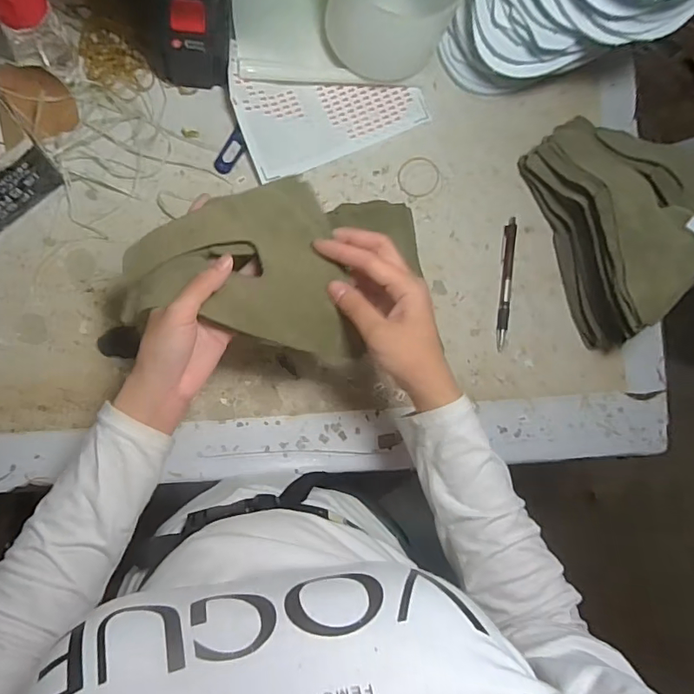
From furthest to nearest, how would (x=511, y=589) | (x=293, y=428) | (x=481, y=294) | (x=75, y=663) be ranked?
(x=481, y=294) → (x=293, y=428) → (x=511, y=589) → (x=75, y=663)

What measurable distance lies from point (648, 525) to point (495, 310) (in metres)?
1.406

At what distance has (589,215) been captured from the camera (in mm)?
516

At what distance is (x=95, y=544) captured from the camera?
0.320m

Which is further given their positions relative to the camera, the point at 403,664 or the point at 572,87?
the point at 572,87

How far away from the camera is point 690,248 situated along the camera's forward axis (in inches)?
19.53

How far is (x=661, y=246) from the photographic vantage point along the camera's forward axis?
0.493m

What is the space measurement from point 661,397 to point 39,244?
0.687 metres

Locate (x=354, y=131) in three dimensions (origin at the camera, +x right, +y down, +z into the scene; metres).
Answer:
(0.004, -0.235, 0.558)

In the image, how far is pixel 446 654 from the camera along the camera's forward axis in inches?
7.93

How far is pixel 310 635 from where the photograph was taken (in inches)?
8.05

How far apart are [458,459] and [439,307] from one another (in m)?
0.220

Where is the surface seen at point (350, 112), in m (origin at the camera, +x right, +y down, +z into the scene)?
(-0.001, -0.257, 0.561)

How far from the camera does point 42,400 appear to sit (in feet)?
1.467

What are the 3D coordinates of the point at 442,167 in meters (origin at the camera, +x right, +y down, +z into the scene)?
(0.100, -0.196, 0.573)

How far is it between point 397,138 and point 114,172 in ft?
1.007

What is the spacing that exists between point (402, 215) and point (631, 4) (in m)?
0.235

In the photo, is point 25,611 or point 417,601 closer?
point 417,601

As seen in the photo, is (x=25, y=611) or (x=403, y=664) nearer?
(x=403, y=664)

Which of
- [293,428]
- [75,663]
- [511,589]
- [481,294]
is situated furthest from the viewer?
[481,294]

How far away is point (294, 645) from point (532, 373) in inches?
17.41

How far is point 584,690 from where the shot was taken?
247 millimetres

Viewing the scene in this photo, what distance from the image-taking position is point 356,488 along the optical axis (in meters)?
0.747
